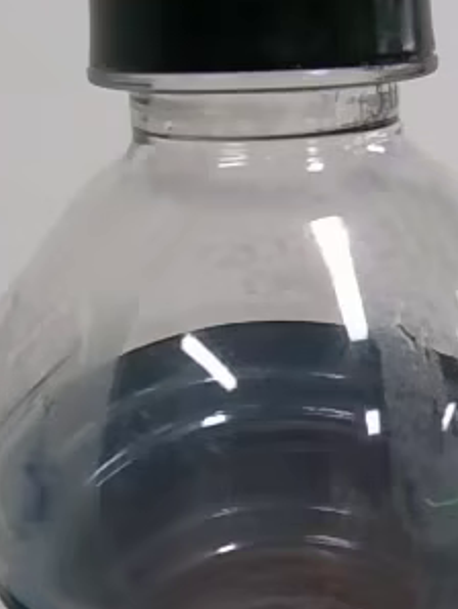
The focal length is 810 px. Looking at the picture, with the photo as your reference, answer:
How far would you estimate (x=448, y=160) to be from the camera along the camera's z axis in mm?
432

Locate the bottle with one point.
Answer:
(270,479)

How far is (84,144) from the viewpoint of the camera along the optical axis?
1.097 ft

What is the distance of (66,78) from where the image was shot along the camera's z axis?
0.33 m

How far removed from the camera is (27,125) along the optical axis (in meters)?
0.32

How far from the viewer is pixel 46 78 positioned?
326mm

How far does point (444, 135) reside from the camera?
429mm

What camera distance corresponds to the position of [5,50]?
12.62 inches
